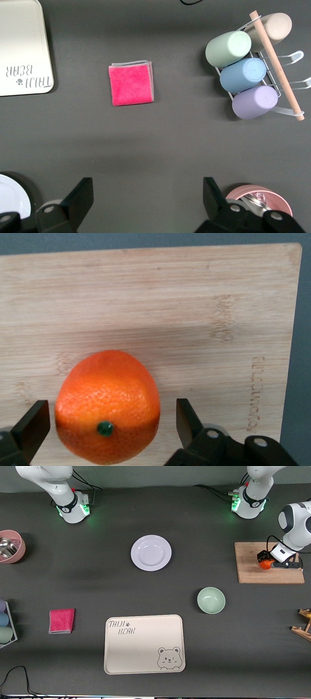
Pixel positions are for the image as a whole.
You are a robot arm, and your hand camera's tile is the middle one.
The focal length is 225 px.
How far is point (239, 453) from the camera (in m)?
0.10
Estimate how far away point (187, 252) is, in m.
0.16
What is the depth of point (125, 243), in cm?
16.7
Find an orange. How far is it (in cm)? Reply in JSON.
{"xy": [107, 407], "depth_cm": 12.0}
